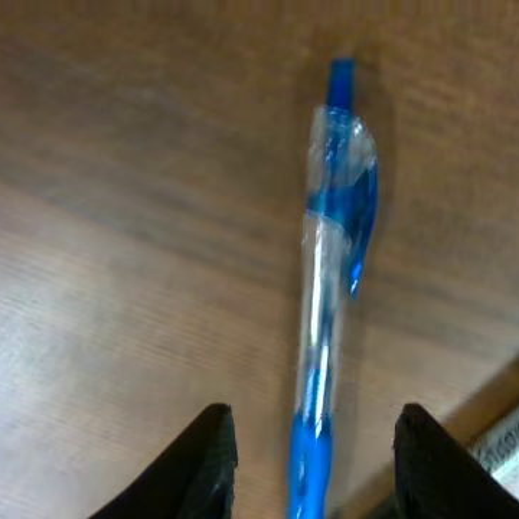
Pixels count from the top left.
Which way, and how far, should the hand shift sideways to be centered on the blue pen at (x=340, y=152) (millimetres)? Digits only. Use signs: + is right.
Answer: 6
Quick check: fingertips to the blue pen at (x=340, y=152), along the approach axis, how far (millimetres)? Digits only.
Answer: 38
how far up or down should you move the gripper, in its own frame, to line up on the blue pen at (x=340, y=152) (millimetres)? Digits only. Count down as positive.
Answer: -47
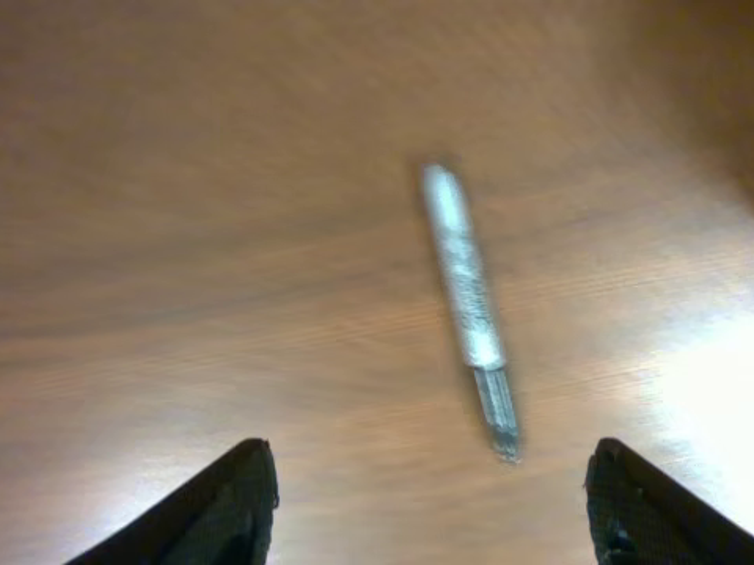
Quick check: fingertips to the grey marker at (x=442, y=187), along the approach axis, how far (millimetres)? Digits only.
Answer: 136
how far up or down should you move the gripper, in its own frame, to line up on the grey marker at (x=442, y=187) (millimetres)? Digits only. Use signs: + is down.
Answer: -15
